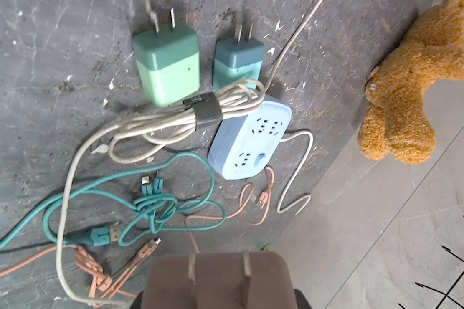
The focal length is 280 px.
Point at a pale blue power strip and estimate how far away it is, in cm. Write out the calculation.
Location: (248, 137)
Opposite edges: (226, 179), (269, 96)
Span in the image = sqrt((269 - 226)**2 + (179 - 96)**2) = 93 px
Real span ~ 9.8 cm
Depth = focal length * real span / span in the image = 280 * 9.8 / 93 = 29.5 cm
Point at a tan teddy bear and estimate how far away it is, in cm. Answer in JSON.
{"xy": [429, 57], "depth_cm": 49.4}
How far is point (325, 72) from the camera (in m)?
0.423
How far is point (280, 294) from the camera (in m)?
0.074
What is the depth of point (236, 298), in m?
0.074
